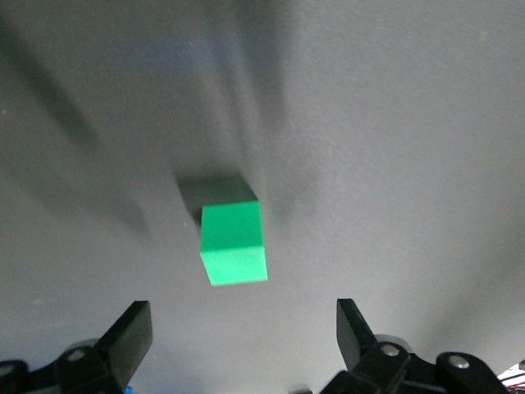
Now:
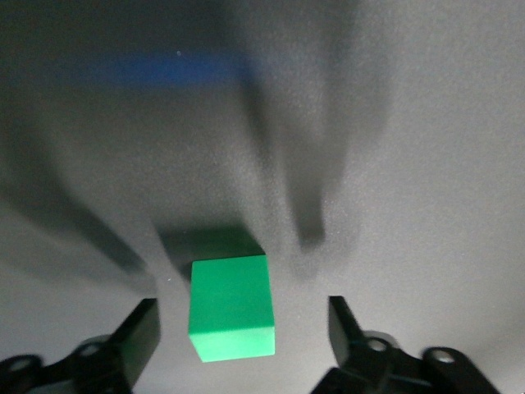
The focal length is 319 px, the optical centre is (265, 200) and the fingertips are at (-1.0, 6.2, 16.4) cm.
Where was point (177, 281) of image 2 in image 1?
[191, 225]
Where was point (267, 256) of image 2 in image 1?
[258, 201]
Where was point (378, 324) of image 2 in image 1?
[361, 274]
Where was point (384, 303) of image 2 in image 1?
[361, 251]
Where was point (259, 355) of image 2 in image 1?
[255, 279]
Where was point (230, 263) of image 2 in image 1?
[231, 208]
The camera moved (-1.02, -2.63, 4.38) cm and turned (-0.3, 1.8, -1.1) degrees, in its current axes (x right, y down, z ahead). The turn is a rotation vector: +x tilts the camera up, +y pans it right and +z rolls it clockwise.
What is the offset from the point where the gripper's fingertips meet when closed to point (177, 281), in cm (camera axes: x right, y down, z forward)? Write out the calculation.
In image 1: (191, 225)
Lens distortion: small
Without the rotation = (191, 225) rotated by (0.3, -1.8, 1.1) degrees = (180, 222)
Shift in y = 222 − 281 = -59 px
Pixels from centre = 222 − 200 = 22 px
Depth = (focal length × move down − pixels from centre × move ahead) / shift = (319 × (-2.63) − 22 × 4.38) / (-59) = (-838.97 − 96.36) / (-59) = -935.33 / (-59) = 15.9 cm
Right of the camera = (x − centre x) × depth / focal length = (177 − 265) × 15.9 / 319 = -4.4 cm
Down from the camera = (y − centre y) × depth / focal length = (281 − 200) × 15.9 / 319 = 4.0 cm
Offset = (right, down, depth) − fingertips = (-4.4, 4.0, 15.9) − (-1.0, 6.2, 16.4) = (-3.4, -2.2, -0.5) cm
Between the fingers? no
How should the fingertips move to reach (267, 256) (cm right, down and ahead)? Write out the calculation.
In image 1: (258, 201)
Lens distortion: small
Without the rotation = (258, 201) rotated by (0.3, -1.8, 1.1) degrees = (248, 199)
Shift in y = 199 − 256 = -57 px
Pixels from centre = 199 − 200 = -1 px
Depth = (focal length × move down − pixels from centre × move ahead) / shift = (319 × (-2.63) − (-1) × 4.38) / (-57) = (-838.97 − (-4.38)) / (-57) = -834.59 / (-57) = 14.6 cm
Right of the camera = (x − centre x) × depth / focal length = (267 − 265) × 14.6 / 319 = 0.1 cm
Down from the camera = (y − centre y) × depth / focal length = (256 − 200) × 14.6 / 319 = 2.6 cm
Offset = (right, down, depth) − fingertips = (0.1, 2.6, 14.6) − (-1.0, 6.2, 16.4) = (1.1, -3.6, -1.8) cm
Between the fingers? no
